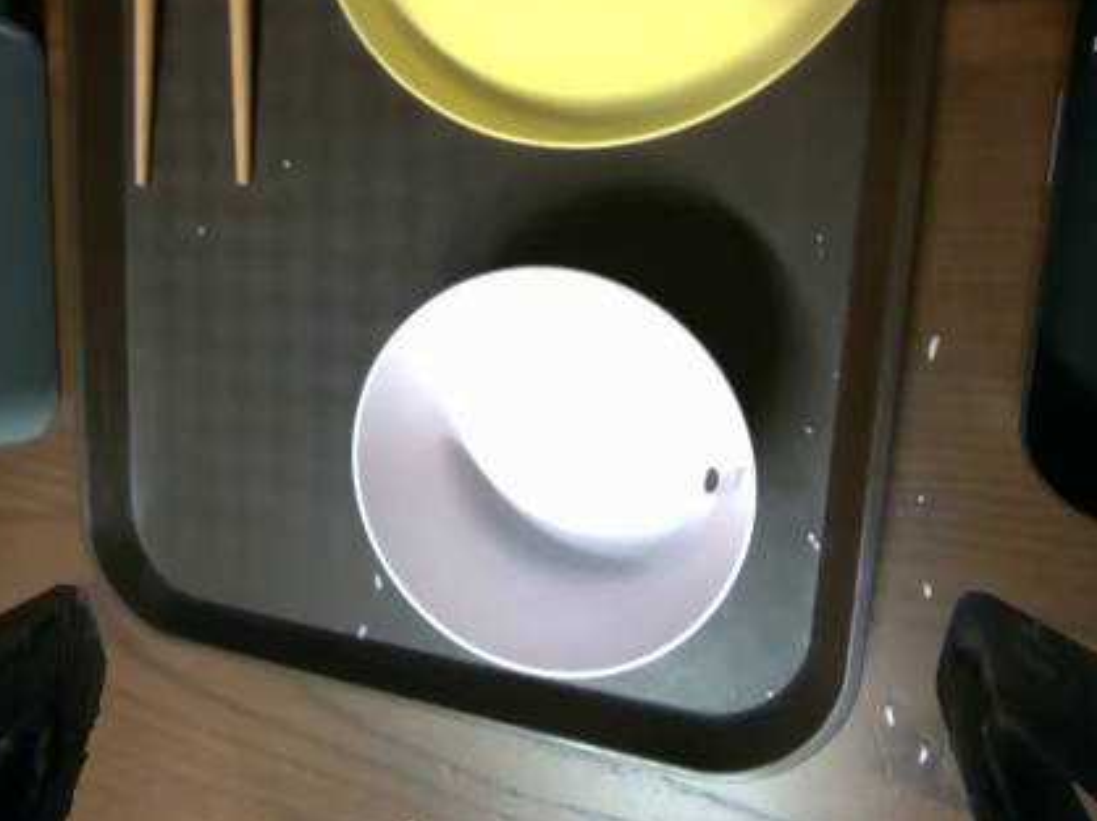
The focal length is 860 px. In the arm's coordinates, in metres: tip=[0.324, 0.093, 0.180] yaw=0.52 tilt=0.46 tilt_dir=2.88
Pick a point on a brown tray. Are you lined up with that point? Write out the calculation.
Brown tray: pixel (250, 289)
Spot straight below the gripper: (704, 406)
Gap right in the picture ≈ -0.171 m
Gap up in the picture ≈ 0.032 m
Picture right, in the arm's axes = (cos(yaw), sin(yaw)) = (cos(0.52), sin(0.52)) = (0.868, 0.497)
Picture up, in the arm's axes = (-sin(yaw), cos(yaw)) = (-0.497, 0.868)
Move = gap right × picture right + gap up × picture up = -0.171 × (0.868, 0.497) + 0.032 × (-0.497, 0.868) = (-0.164, -0.057) m
Goal = tip + move = (0.324, 0.093) + (-0.164, -0.057) = (0.160, 0.036) m
Distance to move = √((-0.164)² + (-0.057)²) = 0.174 m
Lined up (within 0.02 m)? 0.174 ≥ 0.02, so no
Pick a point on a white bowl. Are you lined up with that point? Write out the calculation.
White bowl: pixel (555, 462)
Spot straight below the gripper: (704, 406)
Gap right in the picture ≈ -0.049 m
Gap up in the picture ≈ -0.024 m
Picture right, in the arm's axes = (cos(yaw), sin(yaw)) = (cos(0.52), sin(0.52)) = (0.868, 0.497)
Picture up, in the arm's axes = (-sin(yaw), cos(yaw)) = (-0.497, 0.868)
Move = gap right × picture right + gap up × picture up = -0.049 × (0.868, 0.497) + (-0.024) × (-0.497, 0.868) = (-0.031, -0.045) m
Goal = tip + move = (0.324, 0.093) + (-0.031, -0.045) = (0.293, 0.048) m
Distance to move = √((-0.031)² + (-0.045)²) = 0.055 m
Lined up (within 0.02 m)? 0.055 ≥ 0.02, so no
